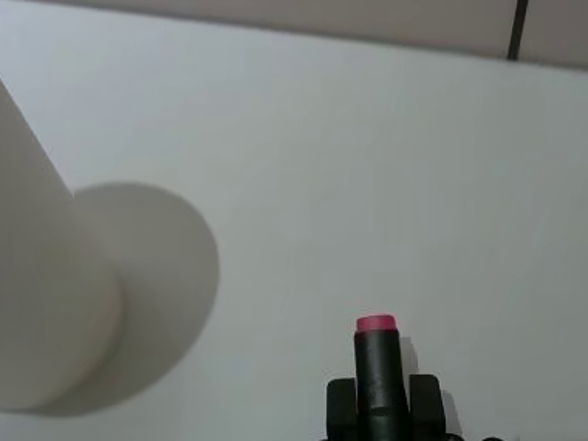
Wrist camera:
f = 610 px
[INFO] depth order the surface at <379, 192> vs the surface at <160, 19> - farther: The surface at <160, 19>
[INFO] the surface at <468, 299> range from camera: 232 mm
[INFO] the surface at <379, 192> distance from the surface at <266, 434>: 107 mm
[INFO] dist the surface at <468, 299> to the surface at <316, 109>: 112 mm
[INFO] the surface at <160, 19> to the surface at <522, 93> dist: 184 mm
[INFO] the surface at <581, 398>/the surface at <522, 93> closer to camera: The surface at <581, 398>
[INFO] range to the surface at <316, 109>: 283 mm
